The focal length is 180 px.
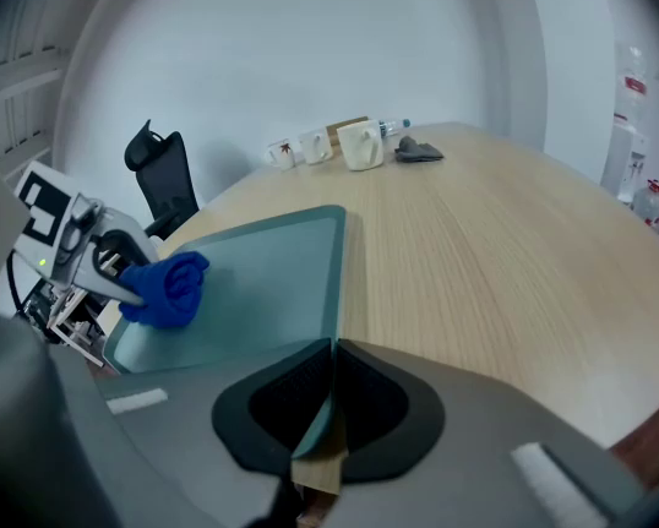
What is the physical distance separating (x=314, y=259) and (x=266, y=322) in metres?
0.07

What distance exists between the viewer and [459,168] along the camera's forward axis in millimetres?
238

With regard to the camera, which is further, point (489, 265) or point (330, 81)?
point (330, 81)

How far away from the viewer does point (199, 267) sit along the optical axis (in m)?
0.19

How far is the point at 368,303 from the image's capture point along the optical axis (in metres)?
0.13

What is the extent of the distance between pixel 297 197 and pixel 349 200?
0.12 metres

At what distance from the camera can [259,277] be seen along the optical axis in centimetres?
18.2

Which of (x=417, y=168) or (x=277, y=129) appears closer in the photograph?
(x=417, y=168)

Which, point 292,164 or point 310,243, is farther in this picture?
point 292,164

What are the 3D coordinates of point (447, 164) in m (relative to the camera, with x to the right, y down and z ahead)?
(0.207, -0.173, 0.259)

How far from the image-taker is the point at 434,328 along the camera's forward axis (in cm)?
10.1

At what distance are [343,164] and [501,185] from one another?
0.34 metres

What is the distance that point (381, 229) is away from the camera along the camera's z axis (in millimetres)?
186

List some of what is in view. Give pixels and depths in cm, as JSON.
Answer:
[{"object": "cloth", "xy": [168, 288], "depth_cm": 16.4}]

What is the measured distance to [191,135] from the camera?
817 millimetres

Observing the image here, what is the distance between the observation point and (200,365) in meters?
0.14

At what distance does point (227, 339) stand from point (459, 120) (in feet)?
3.52

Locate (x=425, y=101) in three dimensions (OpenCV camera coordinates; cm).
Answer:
(41.2, -70.3, 56.2)
